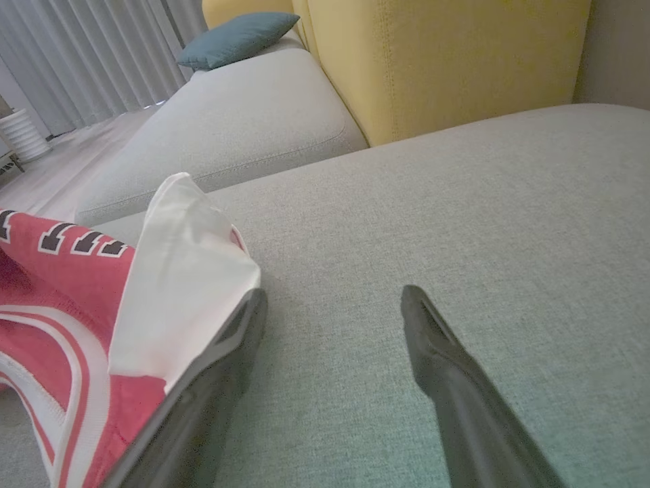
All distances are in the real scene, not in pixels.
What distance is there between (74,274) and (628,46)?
634mm

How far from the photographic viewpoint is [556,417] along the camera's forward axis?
131 mm

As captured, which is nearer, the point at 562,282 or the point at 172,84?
the point at 562,282

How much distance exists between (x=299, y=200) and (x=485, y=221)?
0.162 metres

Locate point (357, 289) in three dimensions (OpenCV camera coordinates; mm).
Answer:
(20, 29, 208)

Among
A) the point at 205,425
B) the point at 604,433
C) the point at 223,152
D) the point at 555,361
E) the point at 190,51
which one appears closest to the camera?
the point at 205,425

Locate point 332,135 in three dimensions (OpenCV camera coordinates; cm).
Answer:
(1.3, -18.6, 59.3)

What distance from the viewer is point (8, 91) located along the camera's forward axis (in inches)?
119.22

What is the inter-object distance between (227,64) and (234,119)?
98.0 centimetres

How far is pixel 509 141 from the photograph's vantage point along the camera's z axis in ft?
1.084

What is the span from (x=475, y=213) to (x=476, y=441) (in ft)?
0.689

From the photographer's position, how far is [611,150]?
27.8cm

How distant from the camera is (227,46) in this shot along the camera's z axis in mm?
1467

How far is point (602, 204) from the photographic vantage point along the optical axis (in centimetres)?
22.3

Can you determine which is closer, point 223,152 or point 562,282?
point 562,282

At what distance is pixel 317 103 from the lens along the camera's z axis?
69.7 centimetres

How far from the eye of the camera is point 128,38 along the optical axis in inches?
123.54

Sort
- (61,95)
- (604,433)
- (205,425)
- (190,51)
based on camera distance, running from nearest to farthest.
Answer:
(205,425) → (604,433) → (190,51) → (61,95)

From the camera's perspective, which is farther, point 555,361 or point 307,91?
point 307,91

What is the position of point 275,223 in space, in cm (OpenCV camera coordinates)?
(-4.3, -1.8, 29.2)

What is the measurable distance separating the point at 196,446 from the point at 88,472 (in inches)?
5.47

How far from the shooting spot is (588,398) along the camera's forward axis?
0.133m

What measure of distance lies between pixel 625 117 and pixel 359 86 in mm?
377
